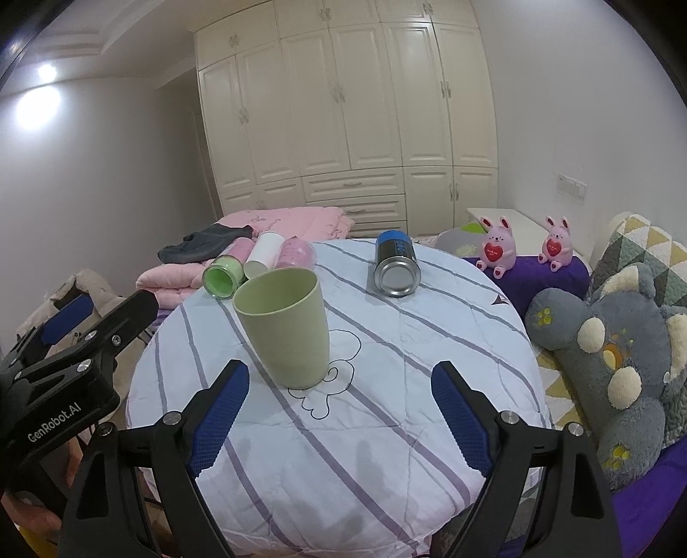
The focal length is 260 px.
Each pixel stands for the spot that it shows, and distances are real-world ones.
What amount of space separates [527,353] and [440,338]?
108mm

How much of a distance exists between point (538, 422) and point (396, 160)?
1967 millimetres

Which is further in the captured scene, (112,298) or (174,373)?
(112,298)

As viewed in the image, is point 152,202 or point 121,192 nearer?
point 121,192

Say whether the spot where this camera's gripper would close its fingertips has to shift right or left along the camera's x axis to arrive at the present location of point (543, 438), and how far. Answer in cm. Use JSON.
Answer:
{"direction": "right", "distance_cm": 6.5}

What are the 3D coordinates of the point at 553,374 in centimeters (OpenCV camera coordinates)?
(58.3, 21.9, 51.7)

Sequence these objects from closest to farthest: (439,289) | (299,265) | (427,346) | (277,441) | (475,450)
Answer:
(475,450) → (277,441) → (427,346) → (439,289) → (299,265)

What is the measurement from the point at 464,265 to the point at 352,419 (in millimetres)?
327

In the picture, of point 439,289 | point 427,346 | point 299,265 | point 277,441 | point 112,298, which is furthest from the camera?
point 112,298

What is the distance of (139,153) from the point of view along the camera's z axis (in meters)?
1.97

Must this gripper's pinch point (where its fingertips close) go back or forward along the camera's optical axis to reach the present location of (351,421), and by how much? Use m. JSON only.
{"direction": "forward", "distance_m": 0.080}

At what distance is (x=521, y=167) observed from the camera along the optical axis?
129.8 cm

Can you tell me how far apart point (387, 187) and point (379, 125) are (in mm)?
500

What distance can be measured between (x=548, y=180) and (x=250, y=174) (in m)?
2.16

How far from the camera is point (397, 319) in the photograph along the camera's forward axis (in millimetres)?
323

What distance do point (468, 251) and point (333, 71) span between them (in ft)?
5.32

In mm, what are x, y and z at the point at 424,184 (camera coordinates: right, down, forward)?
(658, -838, 1837)

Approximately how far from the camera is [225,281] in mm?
424

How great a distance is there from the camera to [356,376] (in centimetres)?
25.3

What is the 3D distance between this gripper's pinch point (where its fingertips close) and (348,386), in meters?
0.13

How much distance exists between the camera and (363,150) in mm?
1770

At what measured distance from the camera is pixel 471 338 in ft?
0.88

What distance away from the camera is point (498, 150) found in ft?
5.07

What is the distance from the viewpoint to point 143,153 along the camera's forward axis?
202.8 centimetres

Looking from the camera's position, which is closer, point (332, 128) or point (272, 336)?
point (272, 336)

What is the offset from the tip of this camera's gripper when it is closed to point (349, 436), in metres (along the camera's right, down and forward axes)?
(0.008, 0.080, 0.067)

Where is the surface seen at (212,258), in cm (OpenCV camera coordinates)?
(-54.7, -15.6, 105.6)
